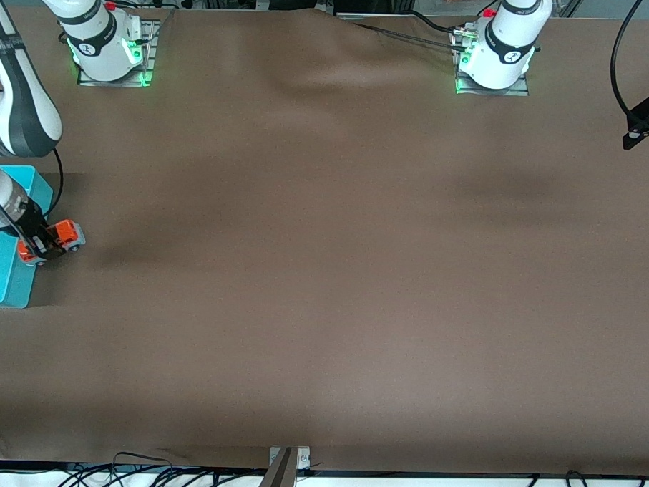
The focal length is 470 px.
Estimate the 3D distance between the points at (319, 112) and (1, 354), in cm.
93.7
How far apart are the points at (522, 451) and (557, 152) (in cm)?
72.4
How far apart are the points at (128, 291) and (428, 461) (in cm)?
74.7
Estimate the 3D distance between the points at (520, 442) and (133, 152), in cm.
111.4
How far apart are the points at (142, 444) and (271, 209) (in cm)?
58.9
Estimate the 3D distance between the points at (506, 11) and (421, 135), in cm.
32.6
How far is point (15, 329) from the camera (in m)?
1.04
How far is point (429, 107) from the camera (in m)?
1.23
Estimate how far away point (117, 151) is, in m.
1.19
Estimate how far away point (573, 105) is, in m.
1.23
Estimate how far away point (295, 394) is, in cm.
100.3
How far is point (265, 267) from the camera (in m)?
1.09
